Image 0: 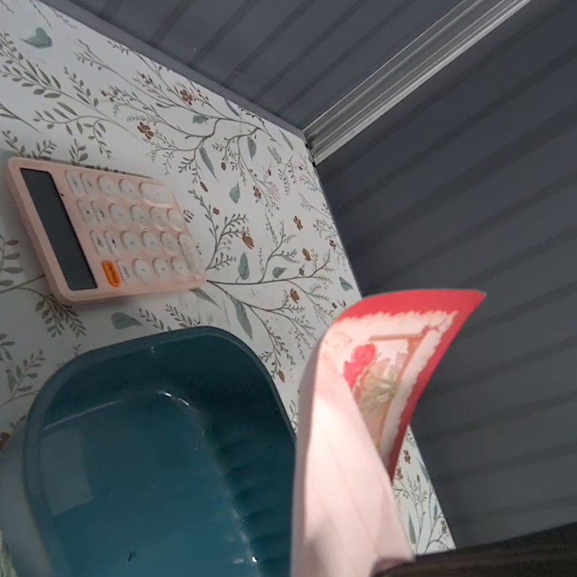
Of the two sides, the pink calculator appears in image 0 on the left.
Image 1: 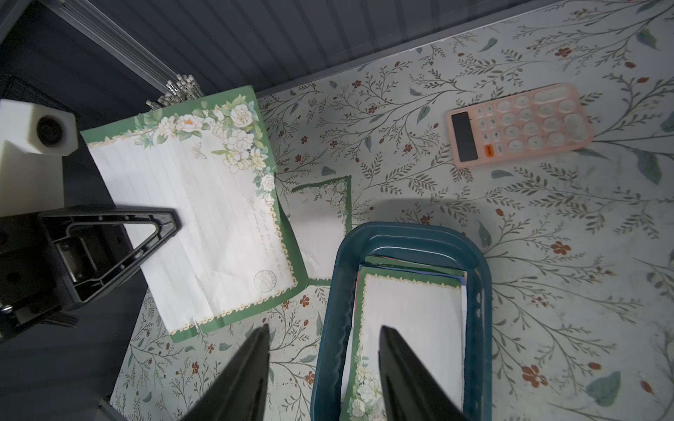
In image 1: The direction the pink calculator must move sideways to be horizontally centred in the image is left.
